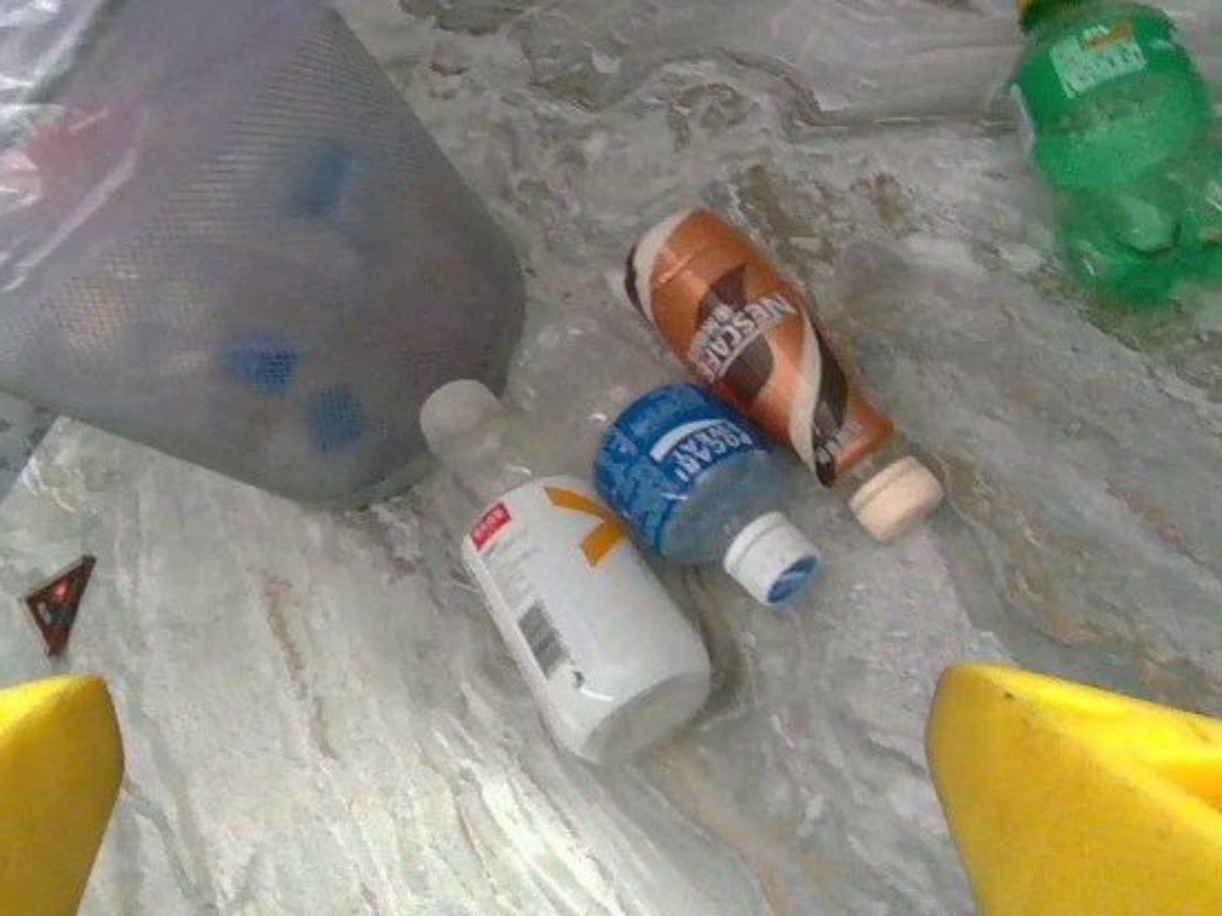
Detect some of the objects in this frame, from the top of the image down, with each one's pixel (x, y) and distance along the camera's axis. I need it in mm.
brown Nescafe bottle: [713, 298]; 364 mm
black red triangular object: [52, 608]; 583 mm
white plastic bottle: [613, 666]; 310 mm

